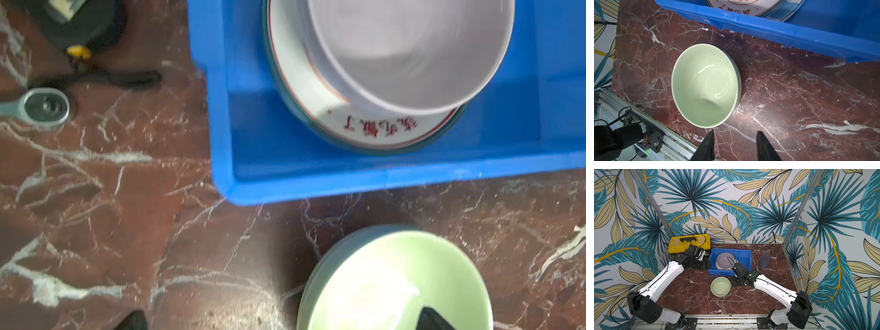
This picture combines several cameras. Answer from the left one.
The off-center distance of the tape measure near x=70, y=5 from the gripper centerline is 14.8 centimetres to the left.
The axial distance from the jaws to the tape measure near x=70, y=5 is 18.2 centimetres.
